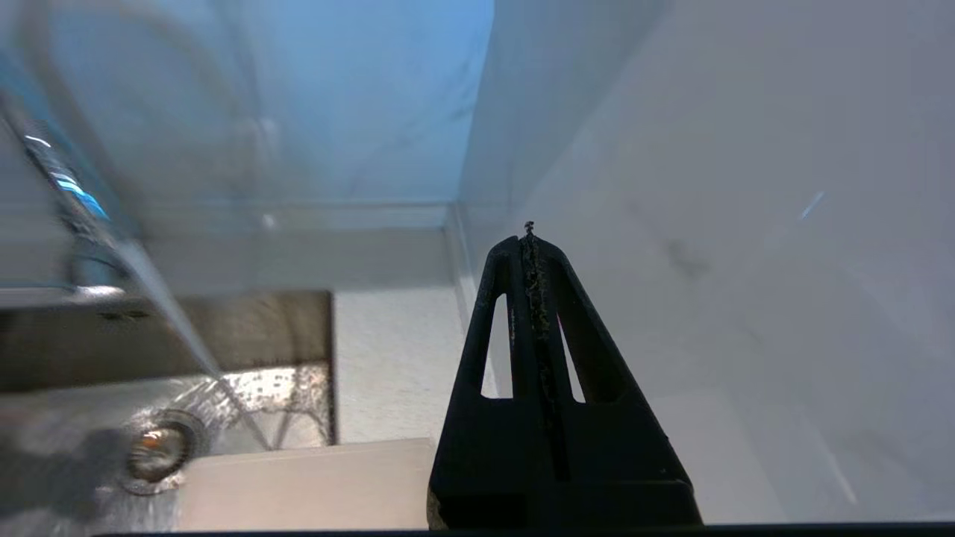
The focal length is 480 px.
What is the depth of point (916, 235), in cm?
13.4
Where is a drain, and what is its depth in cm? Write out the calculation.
Position in the image: (170, 441)
Edges: (157, 492), (176, 410)
Span in the image = sqrt((176 - 157)^2 + (492 - 410)^2) = 84 px
True span: about 10.9 cm
Distance from the camera = focal length * true span / span in the image = 480 * 10.9 / 84 = 62.3 cm
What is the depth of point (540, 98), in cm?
36.7
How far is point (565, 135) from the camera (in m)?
0.33
